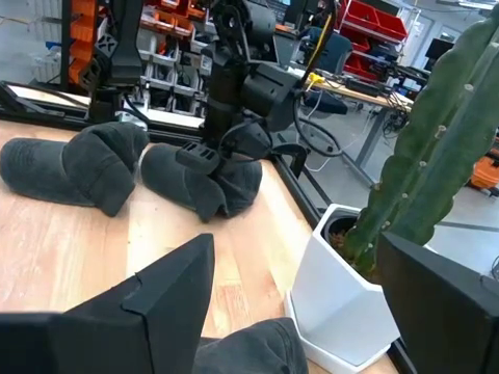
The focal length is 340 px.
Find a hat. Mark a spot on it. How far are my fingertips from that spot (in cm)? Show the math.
Where the fingertips would meet: pixel (293, 246), depth ≈ 10.9 cm
Hat: pixel (75, 172), depth ≈ 45.1 cm
Ahead = object depth - fingertip depth = 45.1 - 10.9 = 34.2 cm
Right of the fingertips ≈ -26.3 cm
Down from the fingertips ≈ -4.1 cm
Total distance = √(ahead² + right² + down²) = √(34.2² + (-26.3)² + (-4.1)²) = 43.3 cm
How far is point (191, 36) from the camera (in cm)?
208.9
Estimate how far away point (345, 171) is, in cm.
322.0
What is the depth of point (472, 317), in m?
0.062
